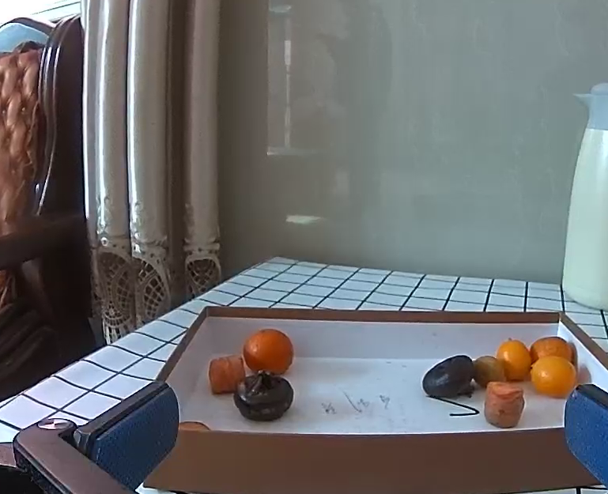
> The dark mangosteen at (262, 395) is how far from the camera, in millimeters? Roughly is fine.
422
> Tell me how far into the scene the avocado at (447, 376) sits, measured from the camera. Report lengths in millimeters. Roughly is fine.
450
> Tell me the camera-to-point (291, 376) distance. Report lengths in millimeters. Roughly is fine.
503
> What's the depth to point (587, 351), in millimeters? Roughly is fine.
447
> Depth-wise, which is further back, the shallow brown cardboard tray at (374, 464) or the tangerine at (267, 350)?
tangerine
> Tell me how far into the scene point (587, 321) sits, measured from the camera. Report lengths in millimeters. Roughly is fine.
622
